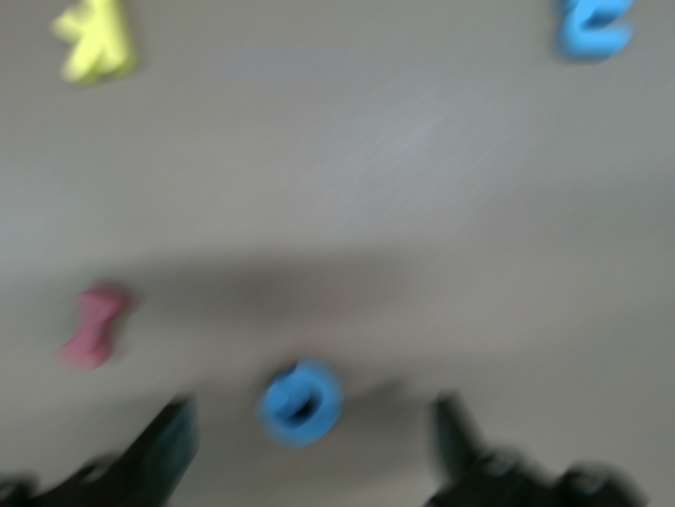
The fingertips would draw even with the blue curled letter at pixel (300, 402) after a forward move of 0.9 centimeters.
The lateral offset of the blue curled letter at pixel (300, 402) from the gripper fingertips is 0.6 centimeters to the left.
